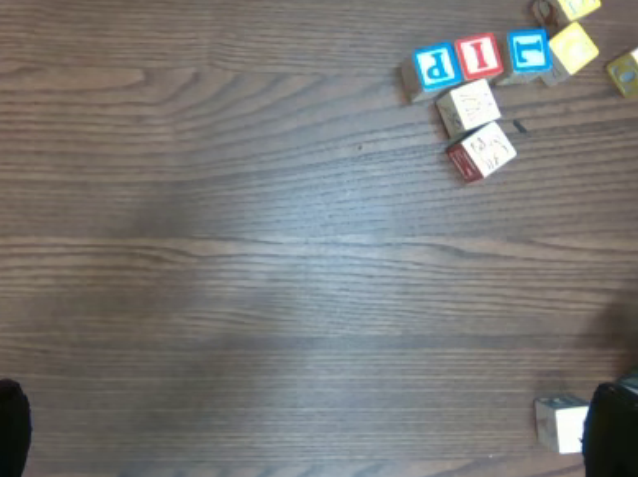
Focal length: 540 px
Viewing the camera frame correctly, on which side of the gripper is the pale wooden block at (466, 107), left or right?
[a] left [b] right
Answer: b
Suppose a caption reads 'the yellow cube at (571, 45) appears on the right side of the pale wooden block at (466, 107)'. Is the caption in error?
[a] yes [b] no
Answer: b
